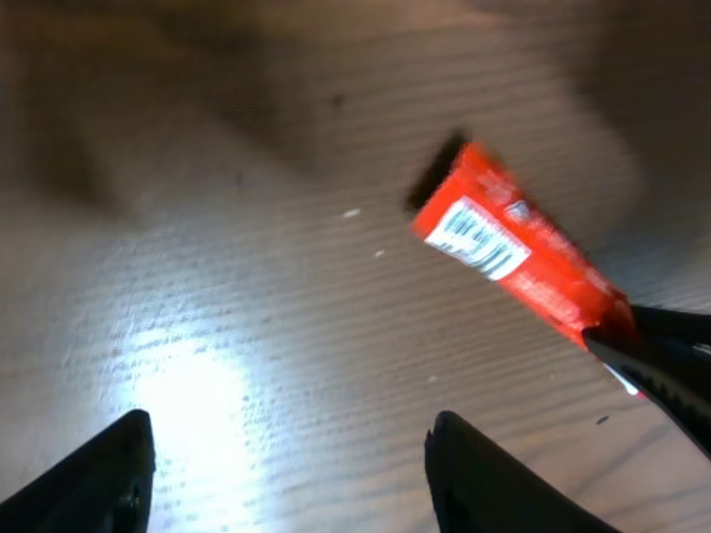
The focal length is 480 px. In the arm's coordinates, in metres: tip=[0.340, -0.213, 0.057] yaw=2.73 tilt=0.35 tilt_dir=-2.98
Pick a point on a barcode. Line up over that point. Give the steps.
Barcode: pixel (468, 236)
Spot straight below the gripper: (223, 318)
Gap right in the image ≈ 0.079 m
Gap up in the image ≈ 0.026 m
Image right, in the arm's axes = (cos(yaw), sin(yaw)) = (cos(2.73), sin(2.73)) = (-0.916, 0.400)
Image up, in the arm's axes = (-sin(yaw), cos(yaw)) = (-0.400, -0.916)
Move = gap right * image right + gap up * image up = 0.079 * (-0.916, 0.400) + 0.026 * (-0.400, -0.916) = (-0.083, 0.008) m
Target = tip + move = (0.340, -0.213) + (-0.083, 0.008) = (0.257, -0.205) m
Distance to move = sqrt((-0.083)^2 + 0.008^2) = 0.083 m
Lined up already (within 0.02 m)? 0.083 >= 0.02, so no
